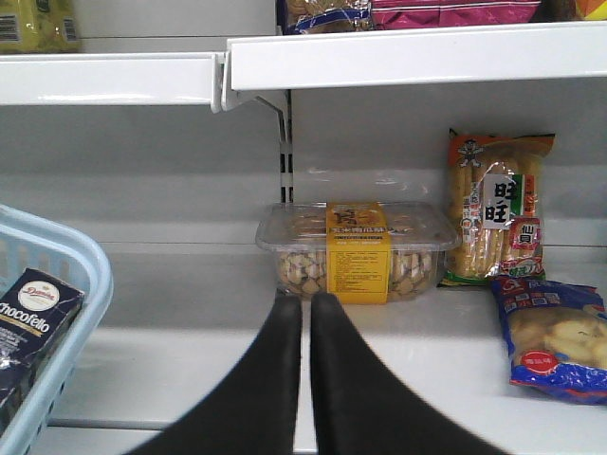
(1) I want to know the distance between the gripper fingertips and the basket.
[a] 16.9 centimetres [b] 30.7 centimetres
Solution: [b]
